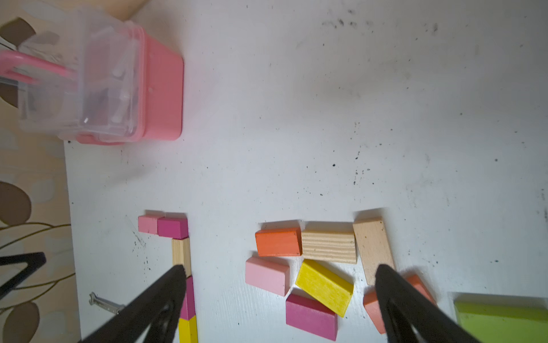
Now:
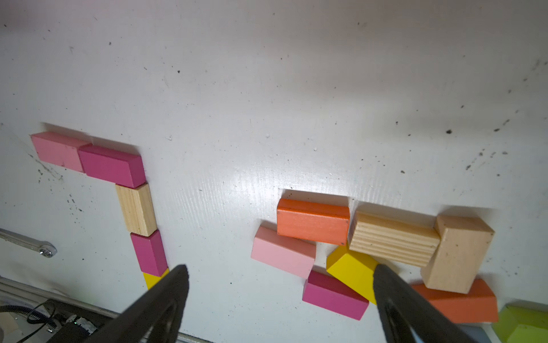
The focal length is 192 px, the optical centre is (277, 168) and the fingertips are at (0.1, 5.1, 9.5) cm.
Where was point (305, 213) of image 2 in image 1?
[271, 234]
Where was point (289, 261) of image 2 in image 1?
[269, 279]
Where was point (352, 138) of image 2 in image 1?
[289, 181]
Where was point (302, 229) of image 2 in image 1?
[271, 247]
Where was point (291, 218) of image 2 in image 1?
[264, 240]
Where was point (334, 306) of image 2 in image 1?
[312, 326]
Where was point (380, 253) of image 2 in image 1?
[322, 256]
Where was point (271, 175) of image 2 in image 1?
[253, 215]
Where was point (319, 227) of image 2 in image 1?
[281, 242]
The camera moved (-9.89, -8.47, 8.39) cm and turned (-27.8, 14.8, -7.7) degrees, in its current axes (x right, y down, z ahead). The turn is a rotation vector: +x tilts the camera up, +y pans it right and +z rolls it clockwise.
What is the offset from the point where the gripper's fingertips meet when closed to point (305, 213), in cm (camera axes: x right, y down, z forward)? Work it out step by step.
Same point in image 1: (271, 234)
Lens distortion: small
With the camera's turn undone = (271, 234) rotated by (27.8, -14.8, 7.7) degrees = (218, 134)
Shift in x = 218 - 305 = -87 px
Pixels from centre = 218 - 277 = -59 px
Depth = (focal length * move right - pixels from centre * move ahead) / shift = (192 * (-9.89) - (-59) * 8.39) / (-87) = (-1898.88 - (-495.01)) / (-87) = -1403.87 / (-87) = 16.1 cm
Right of the camera ~ 2.3 cm
Down from the camera ~ 3.5 cm
From the fingertips = (right, down, depth) - fingertips = (2.3, 3.5, 16.1) - (0.1, 5.1, 9.5) = (2.2, -1.6, 6.6) cm
If I closed now, would that point be between the fingertips? no
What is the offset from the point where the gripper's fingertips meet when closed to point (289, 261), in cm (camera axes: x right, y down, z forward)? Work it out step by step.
Same point in image 1: (269, 279)
Lens distortion: small
With the camera's turn undone = (269, 279) rotated by (27.8, -14.8, 7.7) degrees = (214, 173)
Shift in y = 173 - 261 = -88 px
Pixels from centre = 173 - 168 = 5 px
Depth = (focal length * move down - pixels from centre * move ahead) / shift = (192 * (-8.47) - 5 * 8.39) / (-88) = (-1626.24 - 41.95) / (-88) = -1668.19 / (-88) = 19.0 cm
Right of the camera ~ 1.2 cm
Down from the camera ~ 8.5 cm
From the fingertips = (right, down, depth) - fingertips = (1.2, 8.5, 19.0) - (0.1, 5.1, 9.5) = (1.1, 3.4, 9.5) cm
If I closed now, would that point be between the fingertips? no
